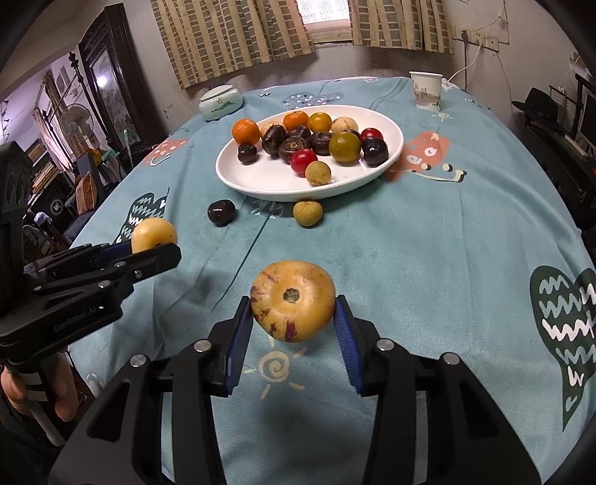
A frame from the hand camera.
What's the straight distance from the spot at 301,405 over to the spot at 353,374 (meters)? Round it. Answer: Estimated: 0.07 meters.
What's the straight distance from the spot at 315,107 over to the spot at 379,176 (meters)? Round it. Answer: Estimated: 0.21 meters.
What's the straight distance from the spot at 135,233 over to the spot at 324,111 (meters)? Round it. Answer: Estimated: 0.35 meters.
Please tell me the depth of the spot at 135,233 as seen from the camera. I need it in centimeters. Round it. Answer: Depth: 14 centimeters.
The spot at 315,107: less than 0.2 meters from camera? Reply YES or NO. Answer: NO.
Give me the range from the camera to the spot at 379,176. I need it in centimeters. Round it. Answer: It's roughly 24 centimeters from the lens.
